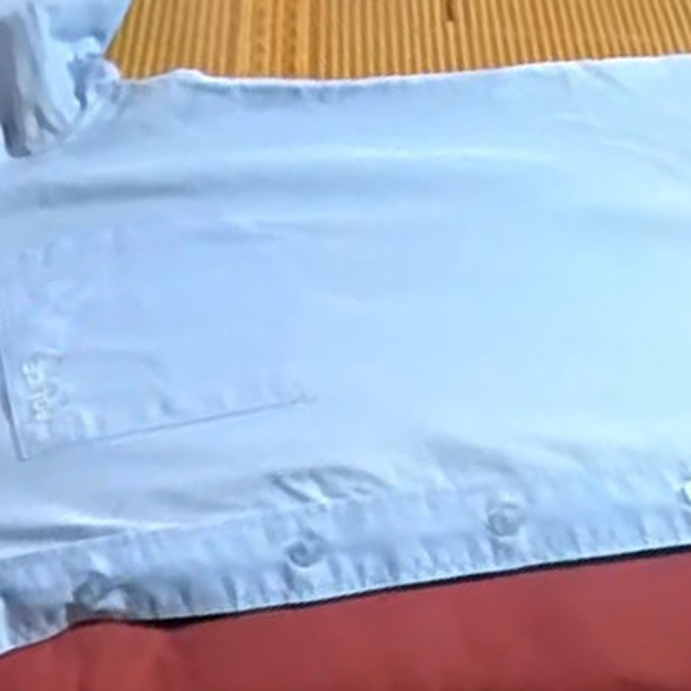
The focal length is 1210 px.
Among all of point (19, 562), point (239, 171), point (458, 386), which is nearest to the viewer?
point (19, 562)

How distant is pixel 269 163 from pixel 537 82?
0.518 ft

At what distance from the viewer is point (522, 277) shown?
0.57m

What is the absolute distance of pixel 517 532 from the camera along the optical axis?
48.8cm

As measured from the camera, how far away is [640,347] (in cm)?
55.5

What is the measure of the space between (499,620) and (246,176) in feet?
0.78

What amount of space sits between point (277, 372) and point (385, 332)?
52 millimetres

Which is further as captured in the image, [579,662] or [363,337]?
[363,337]

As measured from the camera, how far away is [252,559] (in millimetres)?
472

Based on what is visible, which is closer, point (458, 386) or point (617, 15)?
point (458, 386)

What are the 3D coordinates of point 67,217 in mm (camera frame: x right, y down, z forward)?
(-132, -60, 568)

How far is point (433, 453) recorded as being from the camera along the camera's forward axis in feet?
1.64

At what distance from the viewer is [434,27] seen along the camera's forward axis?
0.69m

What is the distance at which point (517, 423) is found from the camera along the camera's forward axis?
0.52 meters

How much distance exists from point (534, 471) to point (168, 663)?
160 millimetres

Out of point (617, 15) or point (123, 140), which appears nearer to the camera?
point (123, 140)

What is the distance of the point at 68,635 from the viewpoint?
1.529ft

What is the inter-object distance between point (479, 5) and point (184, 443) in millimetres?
350

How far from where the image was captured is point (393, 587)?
0.48 m

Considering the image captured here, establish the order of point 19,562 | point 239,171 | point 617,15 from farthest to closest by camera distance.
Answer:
1. point 617,15
2. point 239,171
3. point 19,562

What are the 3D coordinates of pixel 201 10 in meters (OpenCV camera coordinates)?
(-0.083, -0.192, 0.678)

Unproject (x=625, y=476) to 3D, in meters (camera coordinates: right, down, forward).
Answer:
(0.113, 0.052, 0.508)

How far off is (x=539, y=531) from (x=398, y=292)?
12.7cm
